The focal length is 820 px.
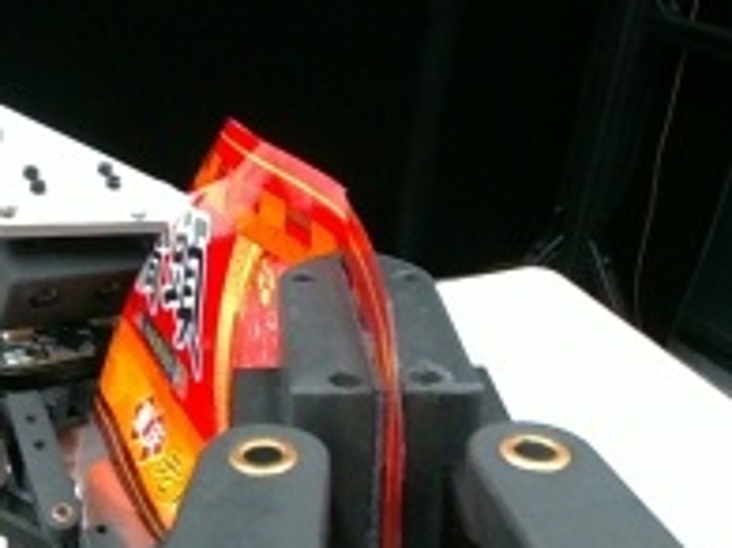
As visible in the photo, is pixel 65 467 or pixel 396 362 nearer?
pixel 396 362

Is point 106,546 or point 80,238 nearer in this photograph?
point 106,546

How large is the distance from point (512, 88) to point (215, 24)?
0.623m

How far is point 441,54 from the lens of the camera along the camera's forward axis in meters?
1.466

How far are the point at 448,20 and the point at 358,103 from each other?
0.703ft

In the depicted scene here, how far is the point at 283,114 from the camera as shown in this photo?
1360mm

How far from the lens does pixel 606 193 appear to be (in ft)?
5.394

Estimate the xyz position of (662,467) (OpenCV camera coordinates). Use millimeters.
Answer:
(184, 122, 535)

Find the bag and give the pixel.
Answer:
[238,245]

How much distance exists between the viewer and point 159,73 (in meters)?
1.212

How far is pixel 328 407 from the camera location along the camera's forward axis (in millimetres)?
80

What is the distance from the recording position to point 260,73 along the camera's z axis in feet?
4.271

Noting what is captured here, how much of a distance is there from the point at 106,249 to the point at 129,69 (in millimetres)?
1040

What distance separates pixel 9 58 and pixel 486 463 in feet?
3.882

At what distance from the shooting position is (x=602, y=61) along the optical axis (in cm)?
153.9

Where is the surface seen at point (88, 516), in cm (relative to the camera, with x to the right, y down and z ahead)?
(-7.0, 6.1, 19.8)

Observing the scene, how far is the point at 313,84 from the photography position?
1.362m

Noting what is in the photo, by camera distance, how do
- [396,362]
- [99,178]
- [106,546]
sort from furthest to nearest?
[99,178] > [106,546] > [396,362]
